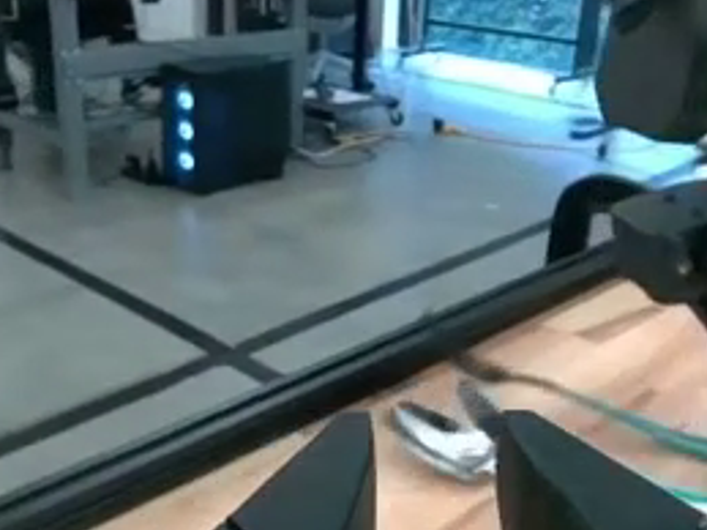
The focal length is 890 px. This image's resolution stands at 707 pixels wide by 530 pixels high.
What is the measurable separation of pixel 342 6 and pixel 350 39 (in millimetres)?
284

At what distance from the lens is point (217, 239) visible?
9.833ft

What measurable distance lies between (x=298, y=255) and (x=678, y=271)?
2.554 m

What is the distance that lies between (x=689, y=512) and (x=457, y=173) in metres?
3.790

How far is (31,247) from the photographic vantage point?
2.872m

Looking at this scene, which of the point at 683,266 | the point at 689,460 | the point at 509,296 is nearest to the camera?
the point at 683,266

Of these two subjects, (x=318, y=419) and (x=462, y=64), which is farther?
(x=462, y=64)

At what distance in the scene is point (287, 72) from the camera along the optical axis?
11.507 feet

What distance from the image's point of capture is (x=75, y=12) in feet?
10.147

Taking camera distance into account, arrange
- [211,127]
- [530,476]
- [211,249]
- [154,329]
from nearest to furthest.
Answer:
[530,476] → [154,329] → [211,249] → [211,127]

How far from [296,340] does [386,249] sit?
74.8 cm

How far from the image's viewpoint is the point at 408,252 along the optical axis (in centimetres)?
294.2

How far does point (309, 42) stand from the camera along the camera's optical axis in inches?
156.77

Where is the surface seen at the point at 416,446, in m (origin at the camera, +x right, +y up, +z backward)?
(0.028, -0.082, -0.396)

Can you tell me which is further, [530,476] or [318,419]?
[318,419]

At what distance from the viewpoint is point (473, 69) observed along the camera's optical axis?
5.272 meters

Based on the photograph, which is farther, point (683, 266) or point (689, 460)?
point (689, 460)

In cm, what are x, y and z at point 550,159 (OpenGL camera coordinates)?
(89.2, 47.6, -404.7)

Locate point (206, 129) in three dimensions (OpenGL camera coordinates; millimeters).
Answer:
(-552, 503, -3332)

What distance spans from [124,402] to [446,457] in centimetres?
169.7

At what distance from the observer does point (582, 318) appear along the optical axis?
0.565m

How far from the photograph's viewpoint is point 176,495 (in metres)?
0.376

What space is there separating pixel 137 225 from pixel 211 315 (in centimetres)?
78.9
